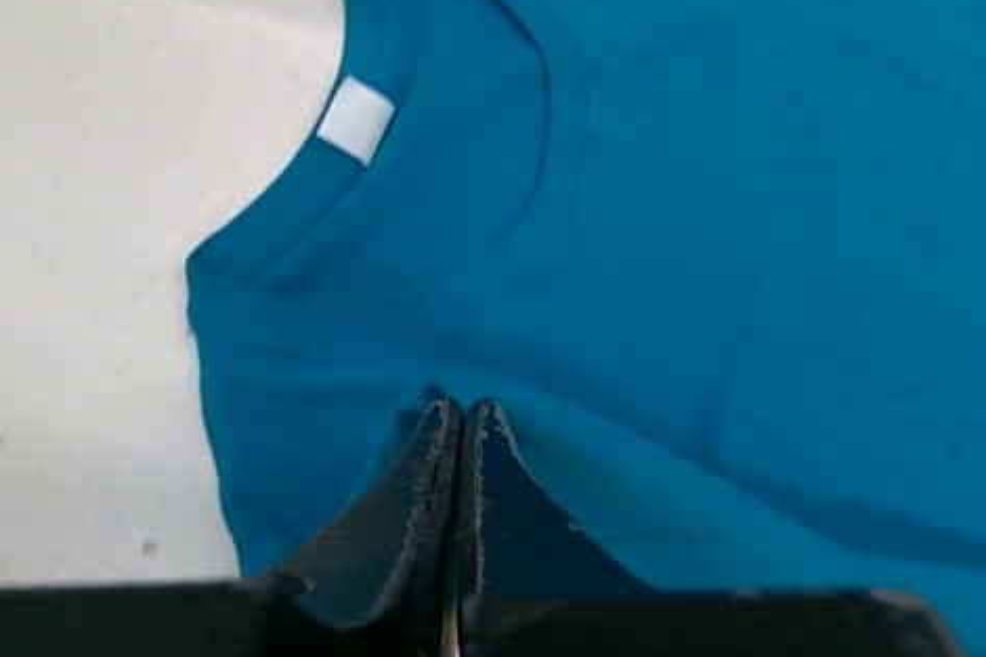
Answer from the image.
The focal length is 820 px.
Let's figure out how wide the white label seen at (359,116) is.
2.3 cm
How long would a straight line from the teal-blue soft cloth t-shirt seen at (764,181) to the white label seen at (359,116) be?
16.3 cm
